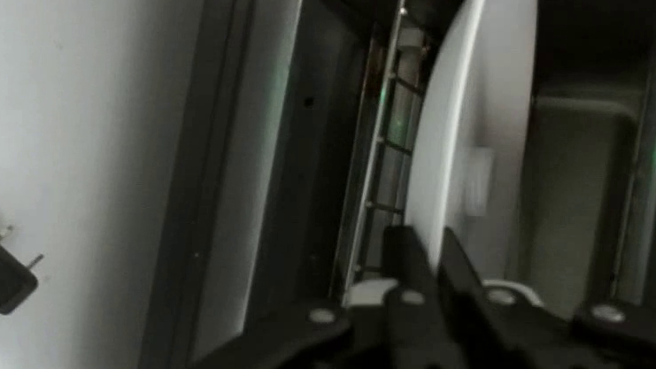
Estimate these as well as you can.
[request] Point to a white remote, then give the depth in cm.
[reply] no white remote visible
